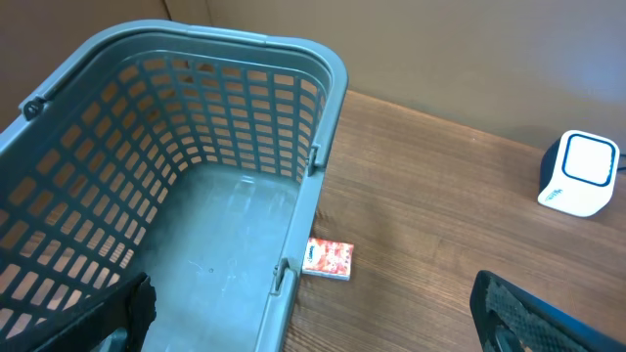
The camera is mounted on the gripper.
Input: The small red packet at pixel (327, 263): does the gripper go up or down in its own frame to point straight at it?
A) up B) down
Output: B
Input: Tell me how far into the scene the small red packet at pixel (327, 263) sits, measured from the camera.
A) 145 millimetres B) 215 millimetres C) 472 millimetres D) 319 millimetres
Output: C
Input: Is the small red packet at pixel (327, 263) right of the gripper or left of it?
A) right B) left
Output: A
